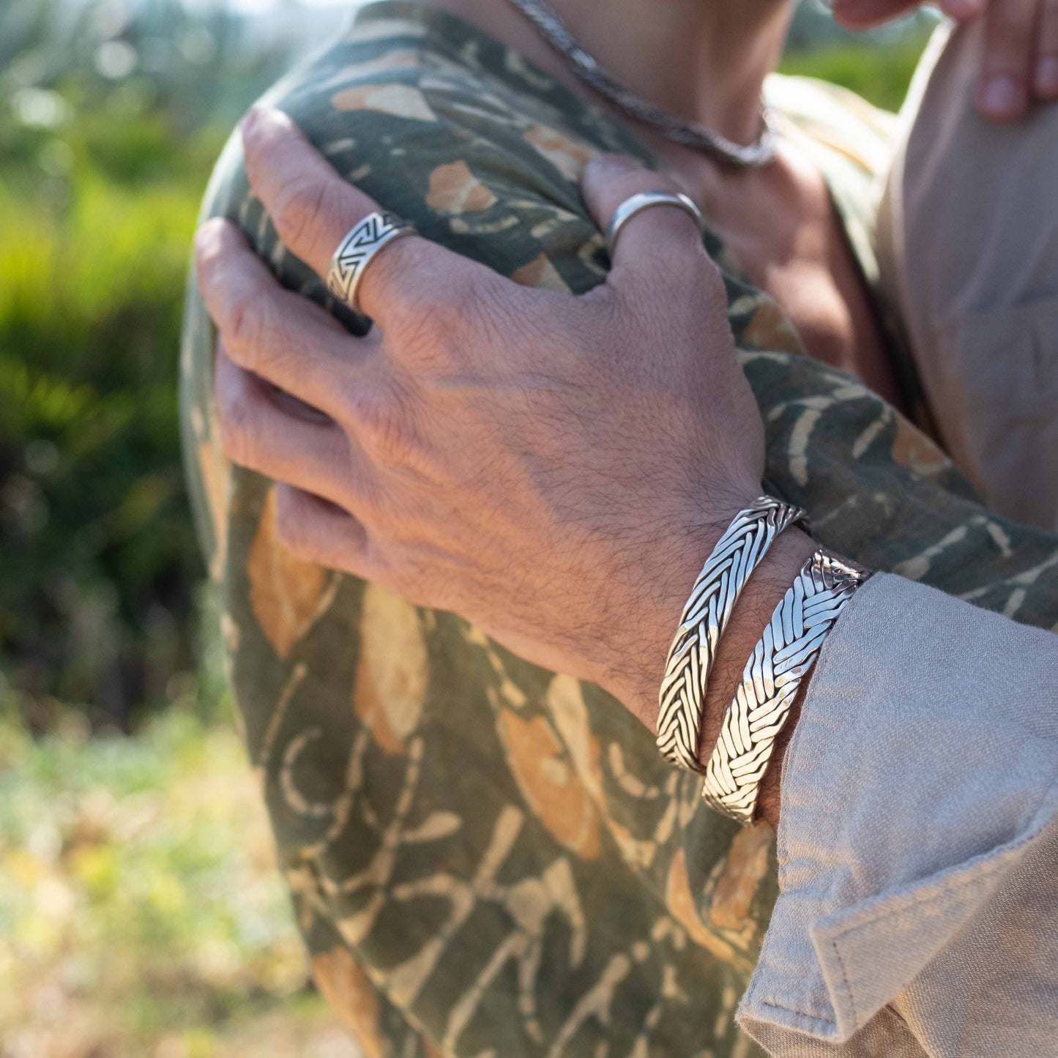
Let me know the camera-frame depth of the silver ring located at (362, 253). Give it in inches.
About 15.7 in from the camera.
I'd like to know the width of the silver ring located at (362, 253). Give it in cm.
About 0.8 cm across.
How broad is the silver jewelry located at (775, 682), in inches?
I'd estimate 0.4 in.
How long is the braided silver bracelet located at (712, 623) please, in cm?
It measures roughly 5.8 cm.
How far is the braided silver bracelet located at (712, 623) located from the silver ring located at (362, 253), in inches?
Looks like 4.8 in.
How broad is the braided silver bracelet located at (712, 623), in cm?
Around 0.9 cm across.
